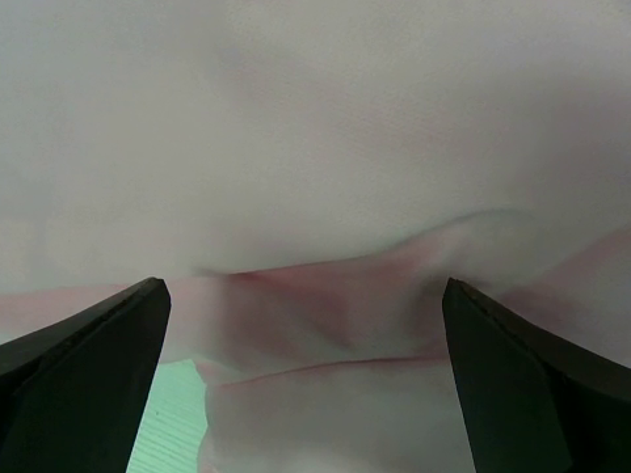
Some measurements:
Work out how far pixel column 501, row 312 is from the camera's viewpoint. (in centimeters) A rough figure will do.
Around 11cm.
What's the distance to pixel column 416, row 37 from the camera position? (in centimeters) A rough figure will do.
Roughly 13cm from the viewpoint.
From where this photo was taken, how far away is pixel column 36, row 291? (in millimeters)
It's about 226mm away.
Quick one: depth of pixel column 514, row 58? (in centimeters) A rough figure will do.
It's about 13cm away.
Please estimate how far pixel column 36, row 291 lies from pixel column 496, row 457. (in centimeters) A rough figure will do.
20cm
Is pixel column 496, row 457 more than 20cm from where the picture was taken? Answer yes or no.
No
